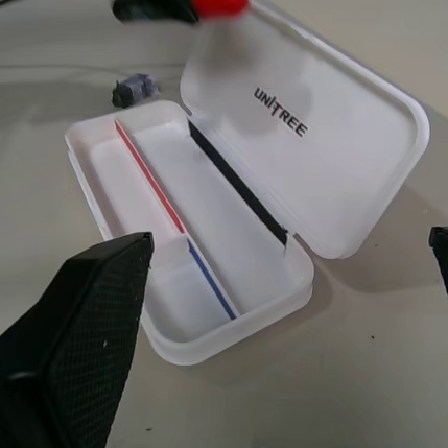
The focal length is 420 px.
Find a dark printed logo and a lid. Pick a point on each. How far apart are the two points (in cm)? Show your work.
Dark printed logo: at (269, 100), depth: about 24.5 cm
Lid: at (325, 141), depth: about 21.3 cm
Difference in the image plane: about 4.0 cm
Depth difference = 24.5 - 21.3 = 3.2 cm
Total distance = sqrt(difference in the image plane^2 + depth difference^2) = sqrt(4.0^2 + 3.2^2) = 5.1 cm
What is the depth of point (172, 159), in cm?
28.5
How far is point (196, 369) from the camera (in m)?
0.186
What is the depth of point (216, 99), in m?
0.285
